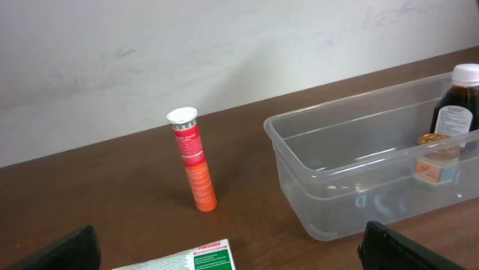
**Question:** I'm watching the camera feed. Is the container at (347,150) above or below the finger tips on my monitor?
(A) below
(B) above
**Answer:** B

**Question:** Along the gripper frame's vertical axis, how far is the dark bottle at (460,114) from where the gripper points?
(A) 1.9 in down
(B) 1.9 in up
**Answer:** A

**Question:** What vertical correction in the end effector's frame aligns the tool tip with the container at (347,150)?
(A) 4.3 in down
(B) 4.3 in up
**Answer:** A

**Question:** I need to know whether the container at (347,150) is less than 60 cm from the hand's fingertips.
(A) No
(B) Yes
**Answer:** B

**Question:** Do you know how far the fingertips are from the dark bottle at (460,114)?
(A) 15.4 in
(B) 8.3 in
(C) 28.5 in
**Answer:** A

